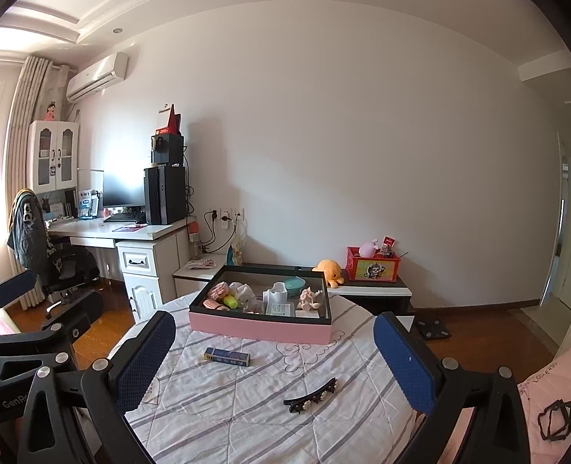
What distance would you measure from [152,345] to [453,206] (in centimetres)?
199.7

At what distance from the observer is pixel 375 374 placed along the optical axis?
12.85 inches

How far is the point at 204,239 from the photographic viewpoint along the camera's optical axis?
168.0 centimetres

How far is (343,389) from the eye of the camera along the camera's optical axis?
0.300 meters

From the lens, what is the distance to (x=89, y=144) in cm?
163.5

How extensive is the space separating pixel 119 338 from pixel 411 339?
1793 millimetres

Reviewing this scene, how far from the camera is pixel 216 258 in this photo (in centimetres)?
158.1

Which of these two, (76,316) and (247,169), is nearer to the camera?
(76,316)

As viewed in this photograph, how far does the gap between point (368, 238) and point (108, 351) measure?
6.404 feet

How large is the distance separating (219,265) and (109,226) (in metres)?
0.864

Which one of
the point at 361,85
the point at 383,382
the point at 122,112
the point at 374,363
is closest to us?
the point at 383,382

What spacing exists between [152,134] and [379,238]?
191.9 centimetres

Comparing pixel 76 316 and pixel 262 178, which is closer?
pixel 76 316

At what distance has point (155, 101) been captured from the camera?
1525mm

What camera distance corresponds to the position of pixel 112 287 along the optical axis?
1.917 meters

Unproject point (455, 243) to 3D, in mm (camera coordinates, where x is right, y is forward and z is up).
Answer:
(1379, 1557, -66)

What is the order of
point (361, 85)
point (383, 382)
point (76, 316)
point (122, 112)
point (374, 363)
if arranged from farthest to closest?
point (122, 112)
point (361, 85)
point (374, 363)
point (383, 382)
point (76, 316)

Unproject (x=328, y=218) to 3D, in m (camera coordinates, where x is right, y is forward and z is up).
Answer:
(0.295, 1.608, 0.093)

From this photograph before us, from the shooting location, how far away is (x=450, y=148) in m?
1.433

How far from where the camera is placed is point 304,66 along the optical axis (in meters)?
1.417

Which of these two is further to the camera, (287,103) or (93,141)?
(93,141)

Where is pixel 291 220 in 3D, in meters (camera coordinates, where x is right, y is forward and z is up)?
(0.040, 1.629, 0.082)

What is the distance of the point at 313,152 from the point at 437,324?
5.346ft
